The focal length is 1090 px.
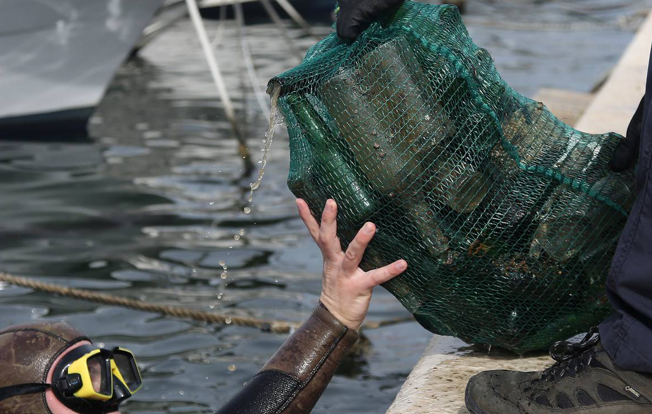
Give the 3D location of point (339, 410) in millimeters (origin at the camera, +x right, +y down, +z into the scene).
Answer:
(63, 909, 4822)

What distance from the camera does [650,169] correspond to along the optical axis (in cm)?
229

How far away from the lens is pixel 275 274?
6.58 m

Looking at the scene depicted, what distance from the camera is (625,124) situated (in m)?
6.05

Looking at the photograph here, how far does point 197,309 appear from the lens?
5.95m

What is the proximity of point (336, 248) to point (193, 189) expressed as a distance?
6.05 m

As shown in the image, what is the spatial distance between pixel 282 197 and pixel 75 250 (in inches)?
75.7

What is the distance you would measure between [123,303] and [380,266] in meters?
3.07

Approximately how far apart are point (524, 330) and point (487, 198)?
45cm

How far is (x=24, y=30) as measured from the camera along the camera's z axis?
973cm

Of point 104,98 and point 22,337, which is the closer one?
point 22,337

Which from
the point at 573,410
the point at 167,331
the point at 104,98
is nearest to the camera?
the point at 573,410

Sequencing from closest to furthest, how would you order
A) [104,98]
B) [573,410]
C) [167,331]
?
[573,410]
[167,331]
[104,98]

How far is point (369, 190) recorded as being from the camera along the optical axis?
254cm

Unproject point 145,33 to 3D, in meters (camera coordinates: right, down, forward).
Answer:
(-2.29, -2.19, 13.82)

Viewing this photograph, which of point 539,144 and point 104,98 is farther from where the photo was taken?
point 104,98

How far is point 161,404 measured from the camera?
16.0 ft

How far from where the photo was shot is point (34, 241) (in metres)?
7.07

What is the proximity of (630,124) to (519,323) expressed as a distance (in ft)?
1.96

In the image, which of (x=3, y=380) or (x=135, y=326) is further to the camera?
(x=135, y=326)

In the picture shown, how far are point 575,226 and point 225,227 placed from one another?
16.3ft

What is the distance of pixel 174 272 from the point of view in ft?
21.6

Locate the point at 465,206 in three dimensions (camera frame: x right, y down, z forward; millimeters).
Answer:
(329, -1, 2583)
